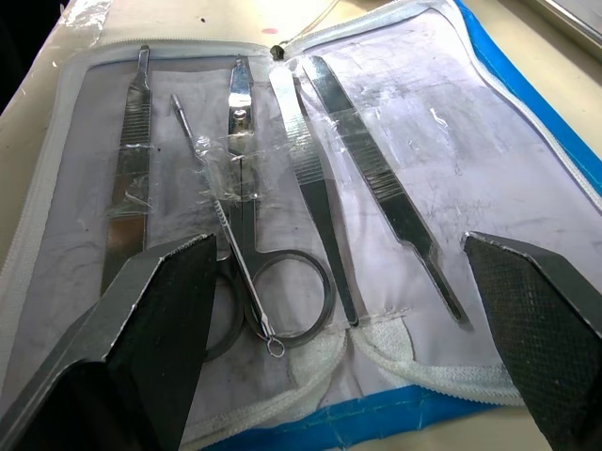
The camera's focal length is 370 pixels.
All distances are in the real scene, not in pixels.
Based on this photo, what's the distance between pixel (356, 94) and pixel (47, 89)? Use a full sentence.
The vector from pixel (356, 94) to pixel (47, 89) has a length of 12.4 cm.
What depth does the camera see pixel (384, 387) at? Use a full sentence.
In this image, the depth of pixel (384, 387) is roughly 8.1 cm.
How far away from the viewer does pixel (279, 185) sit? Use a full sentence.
From the viewpoint of this photo, pixel (279, 185) is 11.5 cm away.
